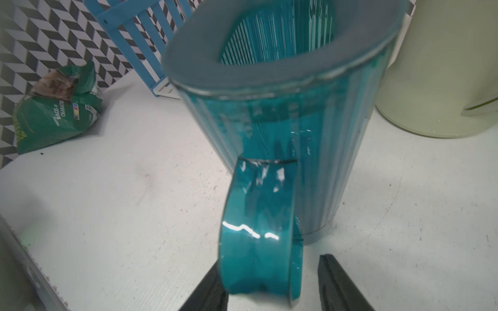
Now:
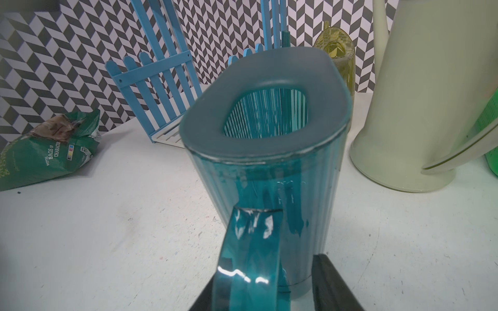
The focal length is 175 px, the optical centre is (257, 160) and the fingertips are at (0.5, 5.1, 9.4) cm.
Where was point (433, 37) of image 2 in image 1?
out of view
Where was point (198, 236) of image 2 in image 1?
[214, 190]
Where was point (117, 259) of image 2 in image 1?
[142, 211]
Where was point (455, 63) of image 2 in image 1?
out of view
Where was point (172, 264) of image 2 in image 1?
[193, 215]
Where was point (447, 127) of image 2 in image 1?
out of view
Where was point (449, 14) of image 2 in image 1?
out of view
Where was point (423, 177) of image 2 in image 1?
[462, 119]
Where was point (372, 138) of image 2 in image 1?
[404, 76]
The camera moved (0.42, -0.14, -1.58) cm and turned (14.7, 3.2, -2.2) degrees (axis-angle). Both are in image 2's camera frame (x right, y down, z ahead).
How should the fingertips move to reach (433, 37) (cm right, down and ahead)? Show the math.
In image 1: out of view, so can't triangulate
Estimated depth ~ 15.5 cm
Right of the camera ~ 15.7 cm
Down from the camera ~ -10.3 cm
Offset = (right, down, depth) - fingertips = (15.7, -10.3, 15.5) - (0.5, 5.1, 9.4) = (15.2, -15.4, 6.1) cm
Between the fingers? no
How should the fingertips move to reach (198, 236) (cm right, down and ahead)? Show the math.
In image 1: (214, 190)
Lens distortion: small
With the camera's turn undone = (214, 190) rotated by (-14.7, -3.2, 2.2) degrees = (197, 238)
Disparity in y = 238 - 236 = 2 px, too small to triangulate
Estimated depth ~ 23.1 cm
Right of the camera ~ -7.8 cm
Down from the camera ~ 9.4 cm
Offset = (right, down, depth) - fingertips = (-7.8, 9.4, 23.1) - (0.5, 5.1, 9.4) = (-8.3, 4.3, 13.7) cm
Between the fingers? no
